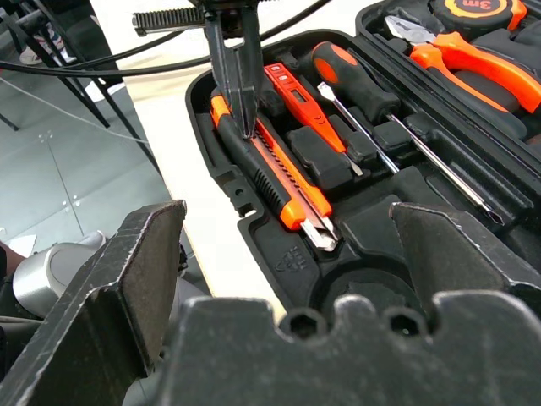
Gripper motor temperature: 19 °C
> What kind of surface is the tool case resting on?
A pale, light-coloured tabletop
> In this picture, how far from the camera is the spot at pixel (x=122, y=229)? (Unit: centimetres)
Approx. 7.3 cm.
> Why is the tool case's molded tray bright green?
It isn't green; the tray is black.
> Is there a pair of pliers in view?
Yes, there is.
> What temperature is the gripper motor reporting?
19 °C
